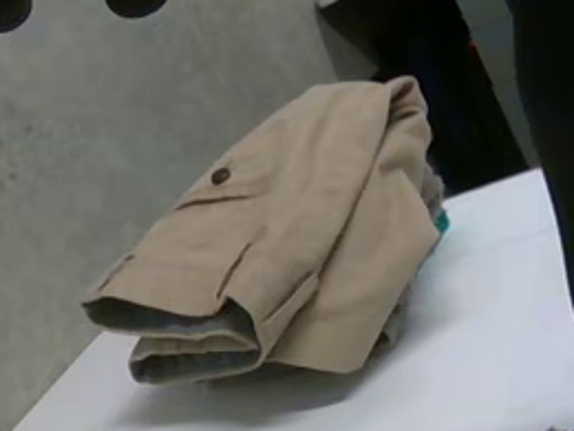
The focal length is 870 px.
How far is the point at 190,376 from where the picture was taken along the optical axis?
2.074 feet

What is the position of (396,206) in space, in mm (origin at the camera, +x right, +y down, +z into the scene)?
(70, -5, 594)

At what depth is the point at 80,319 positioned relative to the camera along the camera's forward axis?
993 mm

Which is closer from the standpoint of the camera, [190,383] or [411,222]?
[411,222]

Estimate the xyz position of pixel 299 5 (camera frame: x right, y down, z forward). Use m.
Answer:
(0.017, -0.406, 1.761)

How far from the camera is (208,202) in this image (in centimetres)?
64.0

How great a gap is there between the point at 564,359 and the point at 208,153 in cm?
89.0

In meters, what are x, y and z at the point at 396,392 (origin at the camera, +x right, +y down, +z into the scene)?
(0.068, 0.112, 0.553)

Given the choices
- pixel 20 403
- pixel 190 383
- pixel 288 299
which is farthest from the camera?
pixel 20 403

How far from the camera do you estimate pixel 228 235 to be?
600mm

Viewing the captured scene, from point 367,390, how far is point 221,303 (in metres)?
0.110

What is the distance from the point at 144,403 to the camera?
74.0cm

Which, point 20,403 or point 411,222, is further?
point 20,403

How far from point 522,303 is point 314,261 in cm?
13.7

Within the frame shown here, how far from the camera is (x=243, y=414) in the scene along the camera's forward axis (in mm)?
623

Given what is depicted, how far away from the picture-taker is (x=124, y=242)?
110.8 centimetres

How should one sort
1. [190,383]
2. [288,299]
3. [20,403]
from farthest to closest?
[20,403], [190,383], [288,299]

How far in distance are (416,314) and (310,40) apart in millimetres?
1191

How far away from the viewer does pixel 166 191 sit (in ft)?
3.990

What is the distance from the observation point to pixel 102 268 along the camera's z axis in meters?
1.056

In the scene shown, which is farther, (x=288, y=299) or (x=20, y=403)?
(x=20, y=403)

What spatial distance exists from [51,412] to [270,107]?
2.709 ft

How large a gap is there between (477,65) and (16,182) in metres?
1.182
